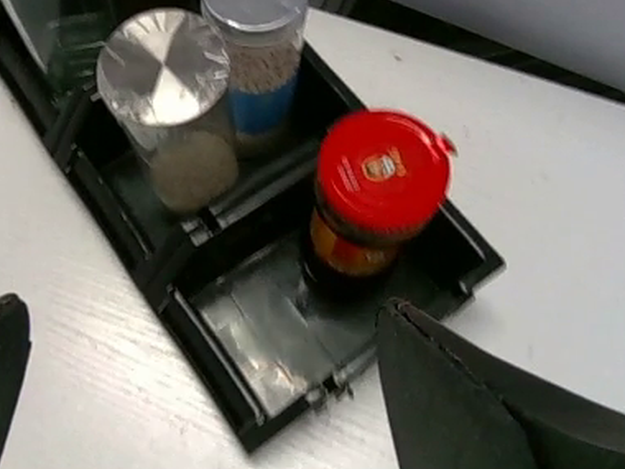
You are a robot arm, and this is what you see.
Query: What is the true 3D distance from the pale silver-lidded jar located at x=168, y=107 to the blue-labelled silver-lidded jar located at x=255, y=43?
Result: 2.7 in.
Query: Is distance camera to the red-capped jar located at x=377, y=191 smaller than 17 in? Yes or no?
Result: Yes.
Query: In the actual world, the spot at x=115, y=234 is how far from the red-capped jar located at x=377, y=191?
Result: 7.2 in.
Query: Report the depth value at the spot at x=226, y=40.
Result: 13.6 in.
